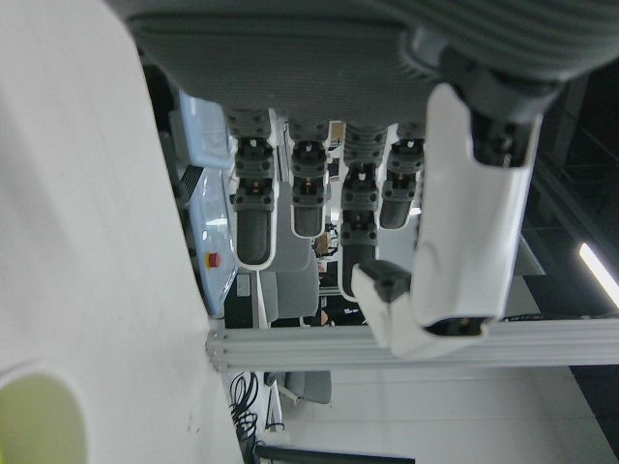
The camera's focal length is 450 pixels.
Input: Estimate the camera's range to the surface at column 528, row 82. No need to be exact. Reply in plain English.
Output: Close to 66 mm.
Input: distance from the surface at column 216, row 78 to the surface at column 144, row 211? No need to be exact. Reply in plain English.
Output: I'd say 431 mm.
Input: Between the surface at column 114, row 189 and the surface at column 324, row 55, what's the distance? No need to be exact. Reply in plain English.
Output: Around 391 mm, point to point.
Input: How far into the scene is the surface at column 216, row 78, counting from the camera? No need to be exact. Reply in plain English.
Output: 90 mm from the camera.
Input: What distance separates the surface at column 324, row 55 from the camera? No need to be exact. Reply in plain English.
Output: Close to 83 mm.
